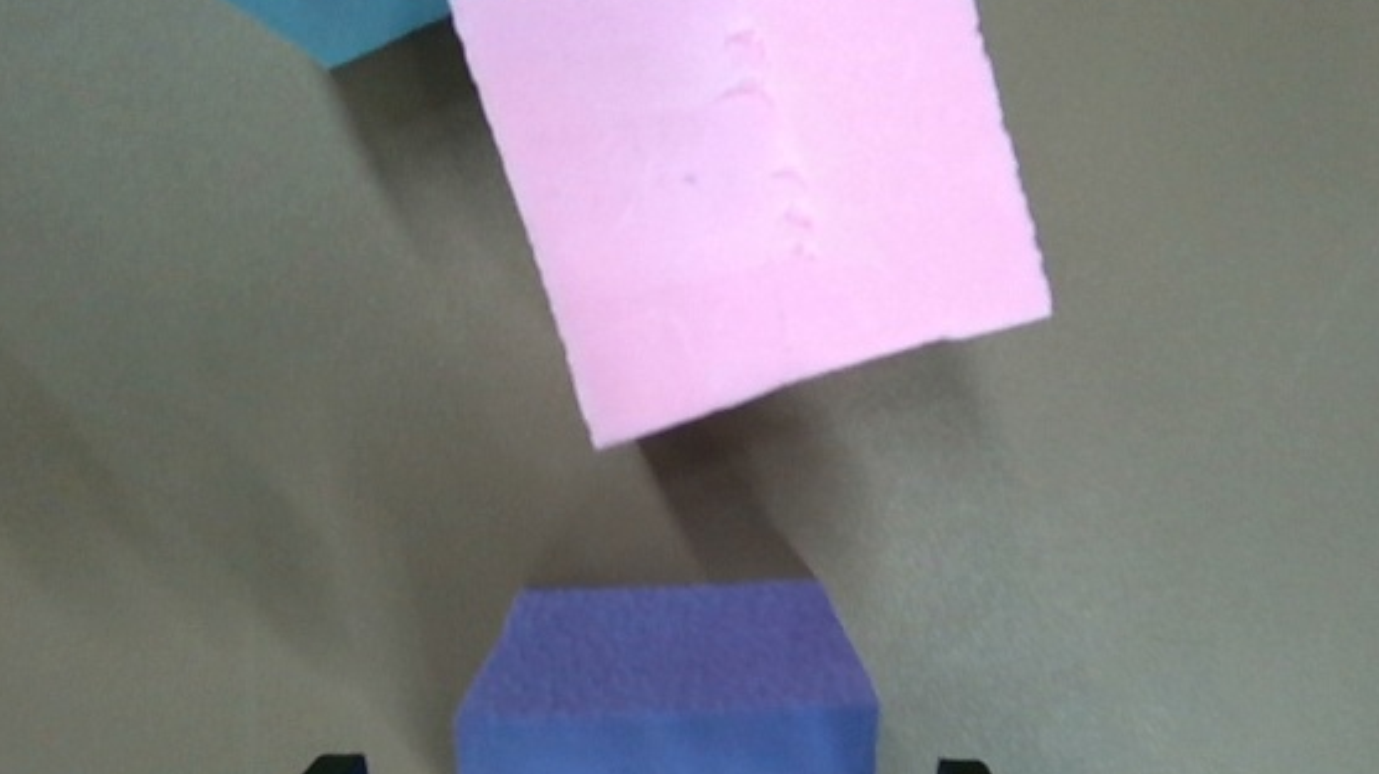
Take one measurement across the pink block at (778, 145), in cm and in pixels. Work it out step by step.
True span ≈ 6.2 cm
Opposite edges: (524, 225), (993, 78)
Span in the image = √((993 − 524)² + (225 − 78)²) = 491 px
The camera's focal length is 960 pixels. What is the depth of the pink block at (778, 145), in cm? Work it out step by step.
Distance from the camera = focal length × true span ÷ span in the image = 960 × 6.2 ÷ 491 = 12.1 cm
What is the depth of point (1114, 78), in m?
0.18
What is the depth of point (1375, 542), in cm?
19.6
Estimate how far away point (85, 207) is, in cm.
17.5
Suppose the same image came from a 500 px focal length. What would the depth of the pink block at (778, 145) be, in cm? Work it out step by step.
Distance from the camera = focal length × true span ÷ span in the image = 500 × 6.2 ÷ 491 = 6.3 cm
